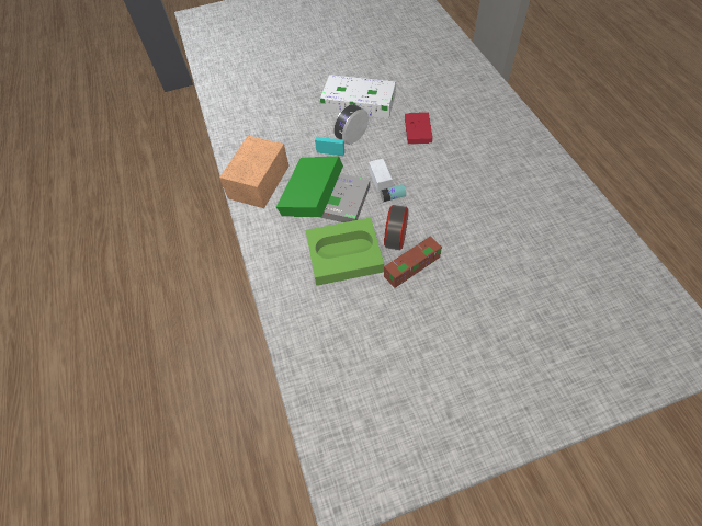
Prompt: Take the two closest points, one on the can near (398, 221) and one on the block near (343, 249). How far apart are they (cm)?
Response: 1

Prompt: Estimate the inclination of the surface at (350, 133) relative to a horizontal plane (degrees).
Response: 89

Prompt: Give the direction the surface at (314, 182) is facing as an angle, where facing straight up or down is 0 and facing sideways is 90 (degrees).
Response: 17

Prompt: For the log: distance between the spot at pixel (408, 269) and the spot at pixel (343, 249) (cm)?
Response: 15

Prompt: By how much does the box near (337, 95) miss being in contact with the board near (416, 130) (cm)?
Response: 4

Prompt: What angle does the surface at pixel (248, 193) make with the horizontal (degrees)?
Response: 90

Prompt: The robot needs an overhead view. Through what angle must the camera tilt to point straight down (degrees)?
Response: 33

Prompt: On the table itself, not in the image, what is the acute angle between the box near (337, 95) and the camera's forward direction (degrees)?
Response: 73

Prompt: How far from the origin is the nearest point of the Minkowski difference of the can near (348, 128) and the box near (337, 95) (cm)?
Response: 4

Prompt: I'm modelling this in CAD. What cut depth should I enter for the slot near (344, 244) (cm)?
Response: 3

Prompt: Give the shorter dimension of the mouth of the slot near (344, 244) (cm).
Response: 5

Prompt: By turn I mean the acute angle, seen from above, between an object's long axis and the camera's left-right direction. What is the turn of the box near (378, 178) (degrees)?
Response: 75

